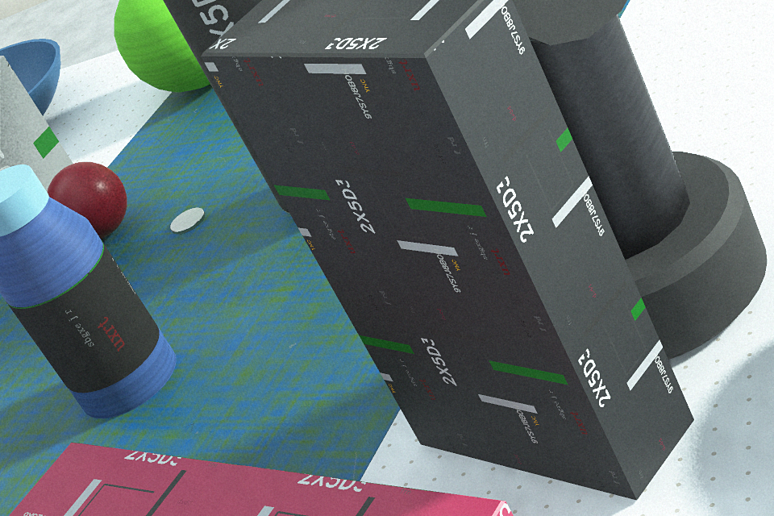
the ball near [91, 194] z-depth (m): 0.750
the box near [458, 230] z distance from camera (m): 0.431
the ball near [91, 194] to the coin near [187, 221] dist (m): 0.049
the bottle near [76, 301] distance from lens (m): 0.607
